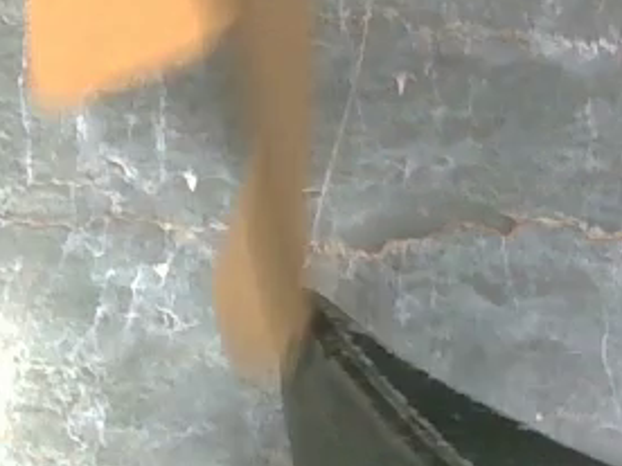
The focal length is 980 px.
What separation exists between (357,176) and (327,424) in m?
0.131

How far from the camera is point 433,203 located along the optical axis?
0.797ft

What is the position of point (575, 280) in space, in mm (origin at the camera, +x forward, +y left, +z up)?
(238, -58, -10)

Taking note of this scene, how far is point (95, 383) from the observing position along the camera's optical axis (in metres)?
0.233

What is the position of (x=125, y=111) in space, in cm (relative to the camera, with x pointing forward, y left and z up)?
(25.0, 4.9, 3.2)

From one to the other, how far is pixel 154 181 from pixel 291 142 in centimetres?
3.6

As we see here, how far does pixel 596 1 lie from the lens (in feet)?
0.837

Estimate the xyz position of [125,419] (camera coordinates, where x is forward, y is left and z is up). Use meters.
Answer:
(0.231, 0.045, -0.045)

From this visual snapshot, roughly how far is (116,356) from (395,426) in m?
0.150

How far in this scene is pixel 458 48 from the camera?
0.829 feet

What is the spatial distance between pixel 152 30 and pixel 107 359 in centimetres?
8.7

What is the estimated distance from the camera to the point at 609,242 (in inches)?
9.46

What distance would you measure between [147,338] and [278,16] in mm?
90

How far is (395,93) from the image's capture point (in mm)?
250

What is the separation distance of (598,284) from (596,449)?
37mm

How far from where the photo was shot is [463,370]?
233 mm

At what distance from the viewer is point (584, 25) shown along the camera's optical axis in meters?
0.254

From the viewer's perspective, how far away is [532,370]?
0.233m
